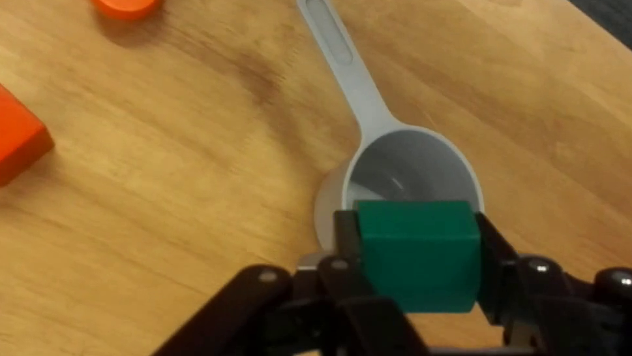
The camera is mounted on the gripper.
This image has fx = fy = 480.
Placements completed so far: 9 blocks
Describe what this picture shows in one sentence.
A black gripper holds a green block over a grey scoop on a wooden surface, with two orange objects off to the left.
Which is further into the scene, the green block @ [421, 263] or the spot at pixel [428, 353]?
green block @ [421, 263]
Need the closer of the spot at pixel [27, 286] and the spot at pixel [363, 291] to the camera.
spot at pixel [363, 291]
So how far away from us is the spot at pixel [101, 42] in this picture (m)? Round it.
0.26
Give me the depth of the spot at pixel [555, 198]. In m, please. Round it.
0.36
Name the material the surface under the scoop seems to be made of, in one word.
Wood
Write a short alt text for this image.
A robotic gripper holding a green block above a grey scoop.
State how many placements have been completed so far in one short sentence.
So far, 9 blocks have been placed.
